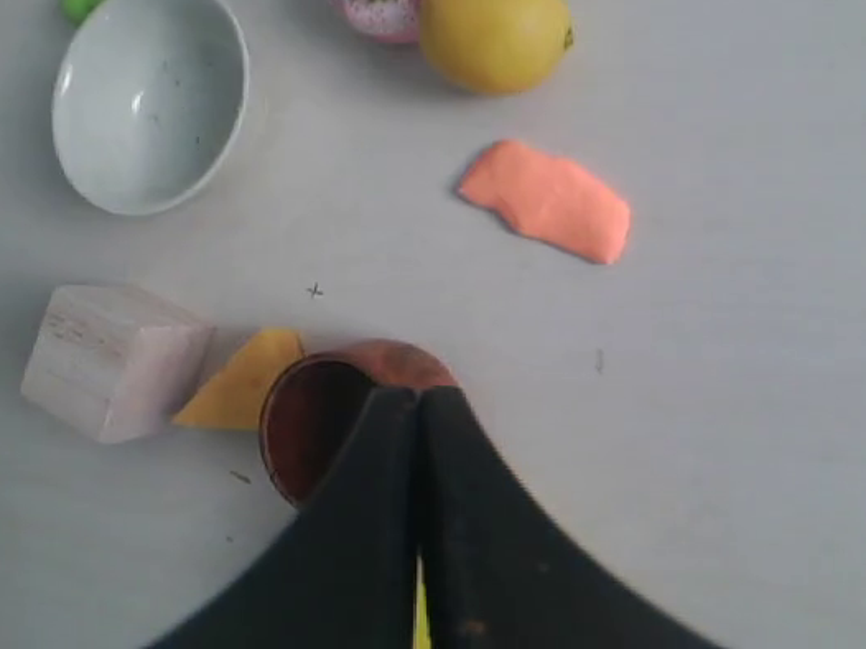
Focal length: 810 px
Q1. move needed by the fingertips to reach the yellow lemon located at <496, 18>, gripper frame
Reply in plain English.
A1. 37 mm right, 34 mm up and 248 mm forward, gripper frame.

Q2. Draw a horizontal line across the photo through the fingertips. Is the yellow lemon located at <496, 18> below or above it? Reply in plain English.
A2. In the photo, the yellow lemon located at <496, 18> is above the fingertips.

